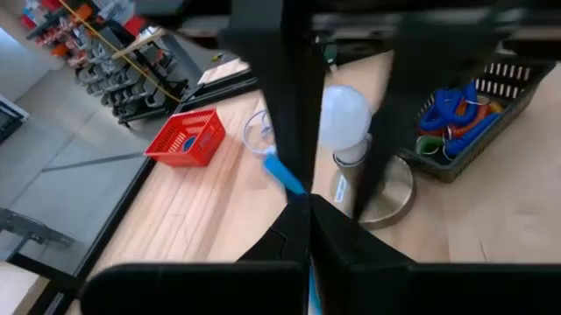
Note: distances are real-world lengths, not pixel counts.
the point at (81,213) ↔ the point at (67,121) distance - 100 inches
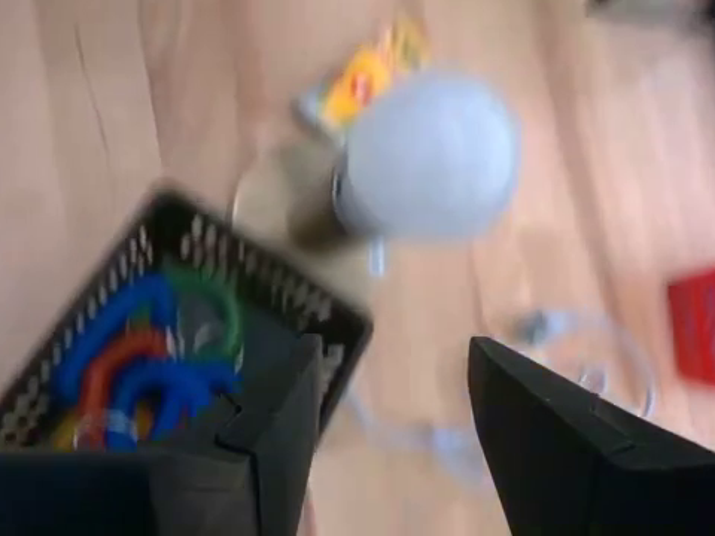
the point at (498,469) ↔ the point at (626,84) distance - 18 inches
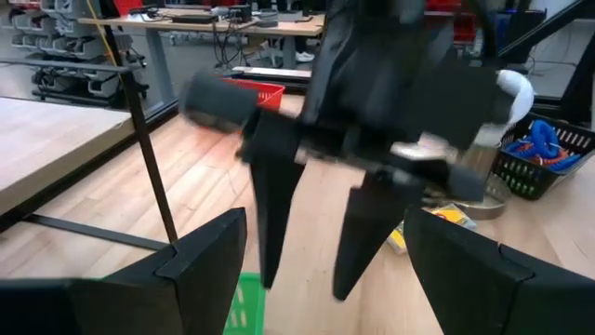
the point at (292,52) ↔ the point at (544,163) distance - 81 inches
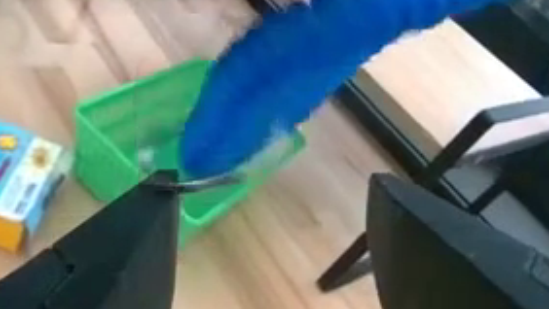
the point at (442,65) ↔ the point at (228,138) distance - 17 inches
